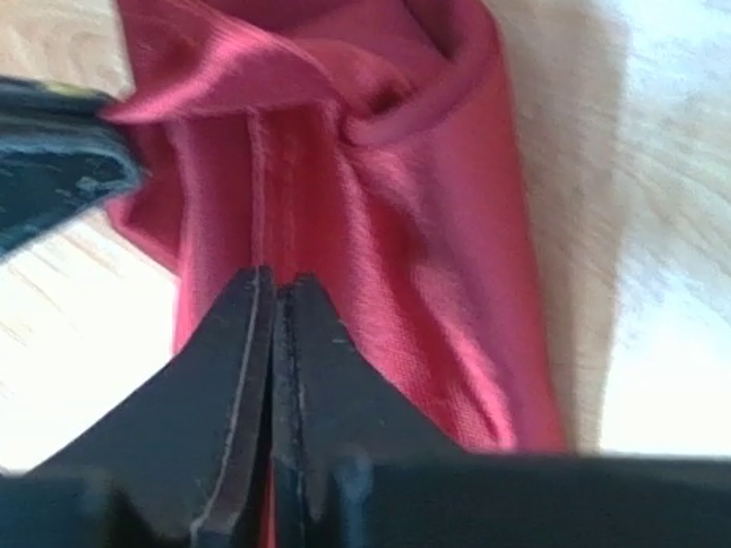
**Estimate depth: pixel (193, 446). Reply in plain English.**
Pixel (193, 446) sits 85 millimeters from the camera.

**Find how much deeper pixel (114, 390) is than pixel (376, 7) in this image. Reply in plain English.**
From the viewpoint, pixel (114, 390) is farther than pixel (376, 7) by approximately 123 millimeters.

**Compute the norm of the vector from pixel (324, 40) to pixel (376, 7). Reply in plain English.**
The real-world distance between pixel (324, 40) and pixel (376, 7) is approximately 13 millimeters.

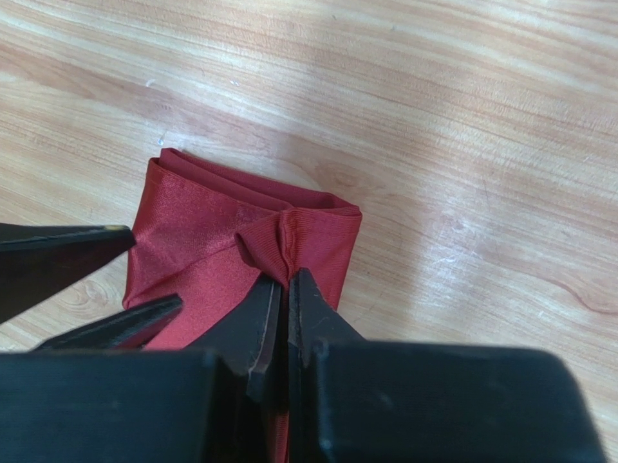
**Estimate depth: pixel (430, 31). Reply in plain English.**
Pixel (430, 31) sits 160 millimeters from the camera.

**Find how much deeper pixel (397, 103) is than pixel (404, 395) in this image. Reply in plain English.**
From the viewpoint, pixel (397, 103) is farther than pixel (404, 395) by approximately 134 millimeters.

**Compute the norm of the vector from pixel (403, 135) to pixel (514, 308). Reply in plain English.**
The real-world distance between pixel (403, 135) and pixel (514, 308) is approximately 81 millimeters.

